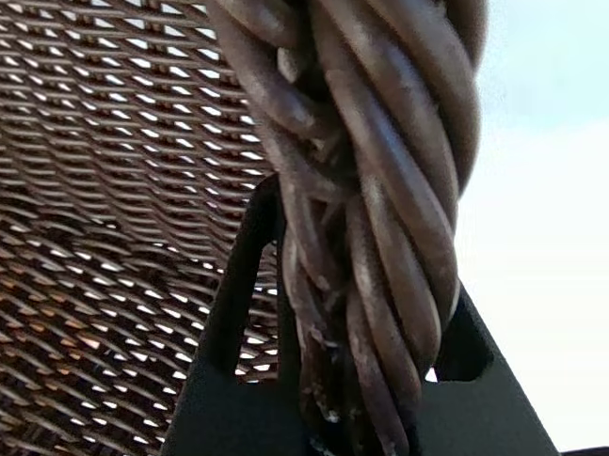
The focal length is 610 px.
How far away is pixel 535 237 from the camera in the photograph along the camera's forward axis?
30.0cm

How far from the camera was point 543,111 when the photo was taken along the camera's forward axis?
265mm

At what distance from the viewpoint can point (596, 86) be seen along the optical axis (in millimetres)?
254

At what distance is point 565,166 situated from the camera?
27.7 centimetres

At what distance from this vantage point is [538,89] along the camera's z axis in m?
0.261

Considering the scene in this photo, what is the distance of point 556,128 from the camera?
10.56 inches

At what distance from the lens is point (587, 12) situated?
239mm

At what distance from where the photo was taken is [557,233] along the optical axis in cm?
29.6

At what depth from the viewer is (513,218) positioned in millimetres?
298
